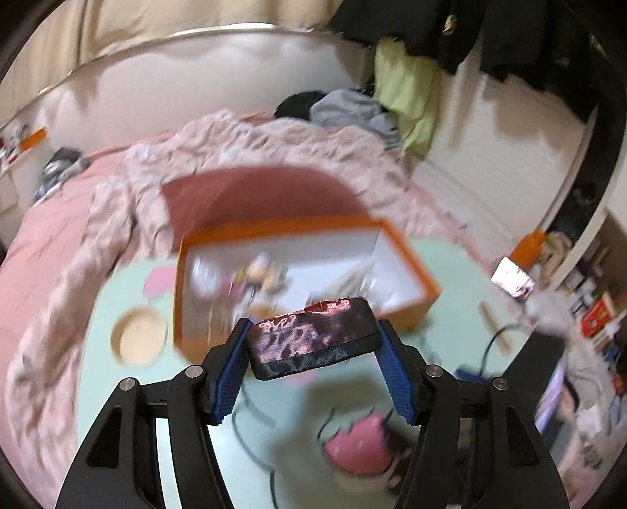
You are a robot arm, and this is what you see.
Operator: By what amount is the pink quilt at [118, 219] deeper than pixel [294, 193] in cm?
Robot: Just about 9.1 cm.
Operator: Estimate how far from the lens the dark red cushion at [259, 196] is. Give it in cm.
Robot: That's 31.3 cm.
Operator: From the camera's point of view, is the orange box at [302, 270] more than 68 cm away?
Robot: no
Operator: Give the depth of pixel [191, 424] relative to the camera. Give it in cm.
Robot: Roughly 4.8 cm from the viewpoint.
Operator: How far off is pixel [267, 347] from whoever took this picture in cm?
Robot: I'd say 10.0 cm.
Operator: Depth estimate for pixel [363, 266], please. Give it in cm.
Robot: It's roughly 31.8 cm from the lens.
